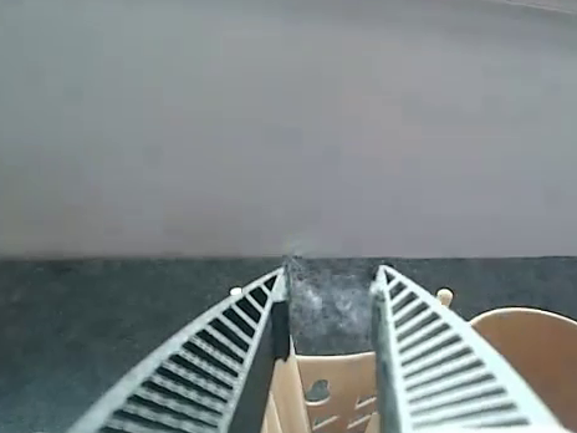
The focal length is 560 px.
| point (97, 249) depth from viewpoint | 17.4 inches |
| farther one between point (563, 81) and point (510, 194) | point (510, 194) |
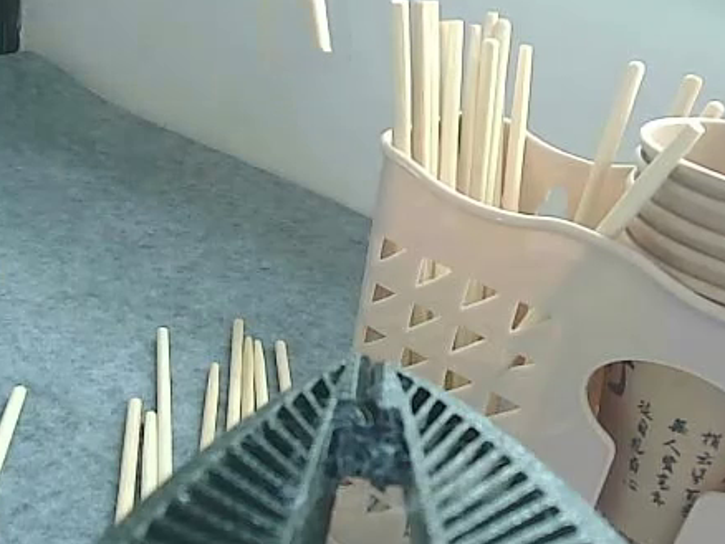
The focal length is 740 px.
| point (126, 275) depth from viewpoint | 16.7 inches |
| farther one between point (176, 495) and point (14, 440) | point (14, 440) |
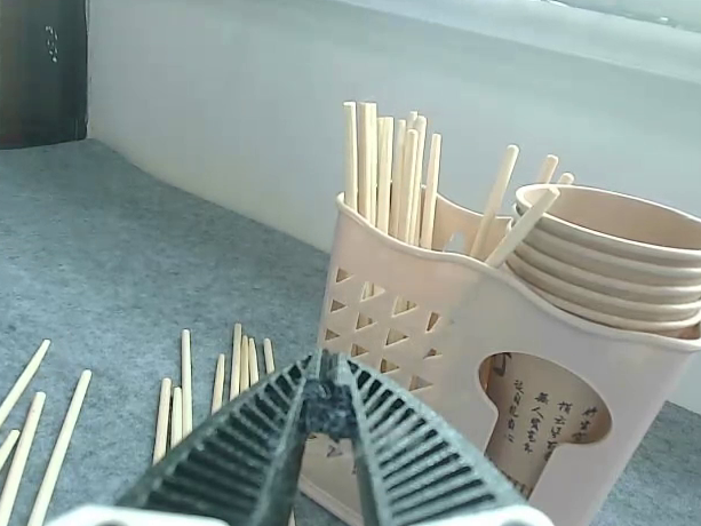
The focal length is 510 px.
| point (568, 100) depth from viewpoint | 16.1 inches |
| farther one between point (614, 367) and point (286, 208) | point (286, 208) |
